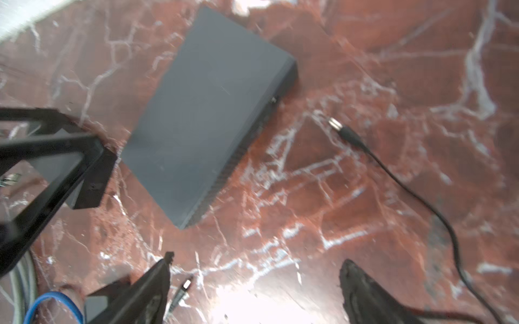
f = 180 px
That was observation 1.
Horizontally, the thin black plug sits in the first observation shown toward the right.
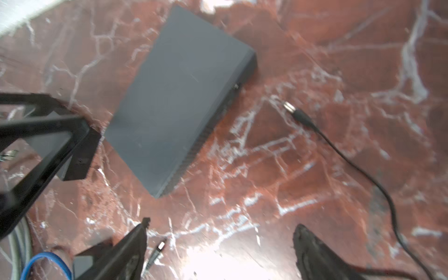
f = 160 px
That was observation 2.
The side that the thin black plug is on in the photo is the right.
